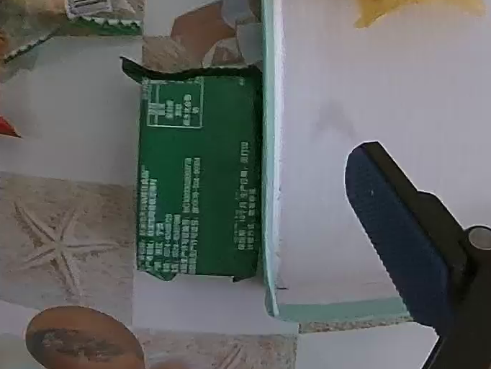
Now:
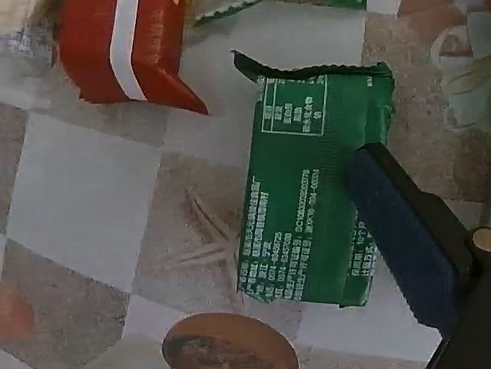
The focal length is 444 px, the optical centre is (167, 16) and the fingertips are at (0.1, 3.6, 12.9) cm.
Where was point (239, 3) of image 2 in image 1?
[35, 41]
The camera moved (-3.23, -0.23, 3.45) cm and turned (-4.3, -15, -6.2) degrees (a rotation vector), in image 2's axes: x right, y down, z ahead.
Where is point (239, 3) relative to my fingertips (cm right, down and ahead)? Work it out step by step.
Match in image 1: (35, 41)
Lens distortion: small
Without the rotation = (35, 41) rotated by (4.3, 15, 6.2) degrees = (155, 0)
Shift in x = 155 - 239 = -84 px
Pixels from centre = 155 - 167 = -12 px
Depth = (focal length · move right - pixels from centre · move ahead) / shift = (444 · (-3.23) - (-12) · 3.45) / (-84) = (-1434.12 - (-41.4)) / (-84) = -1392.72 / (-84) = 16.6 cm
Right of the camera = (x - centre x) · depth / focal length = (239 - 167) · 16.6 / 444 = 2.7 cm
Down from the camera = (y - centre y) · depth / focal length = (3 - 16) · 16.6 / 444 = -0.5 cm
From the fingertips = (right, down, depth) - fingertips = (2.7, -0.5, 16.6) - (0.1, 3.6, 12.9) = (2.6, -4.1, 3.7) cm
Between the fingers? no
